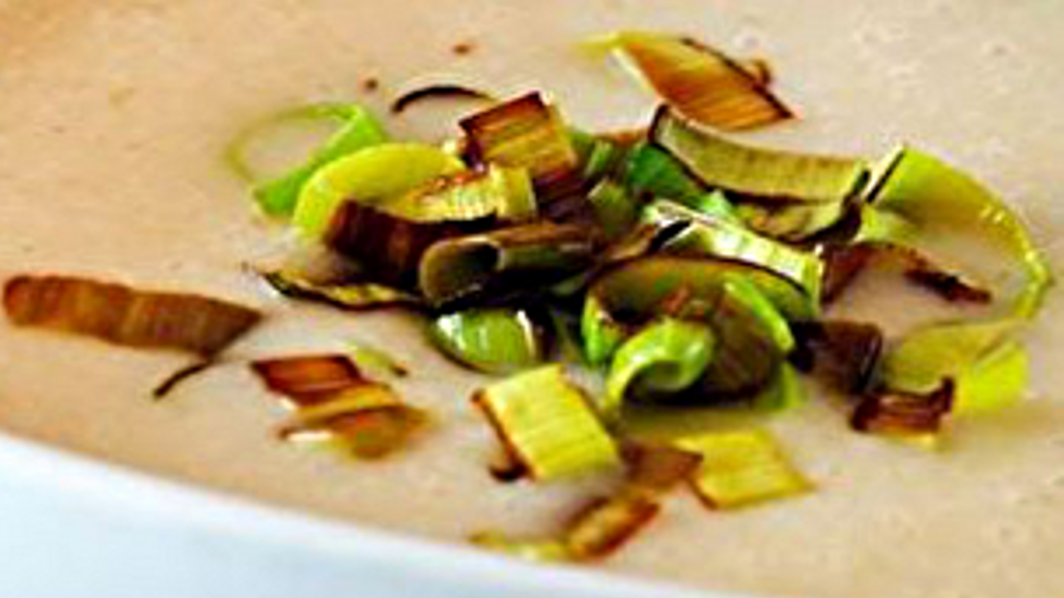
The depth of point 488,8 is sixty-one centimetres.
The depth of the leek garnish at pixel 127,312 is fifty-four centimetres.
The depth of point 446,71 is sixty centimetres.
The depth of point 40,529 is forty-nine centimetres.
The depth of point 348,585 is forty-eight centimetres.
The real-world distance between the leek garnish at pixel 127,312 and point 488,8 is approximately nine centimetres.
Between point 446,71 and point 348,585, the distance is thirteen centimetres.
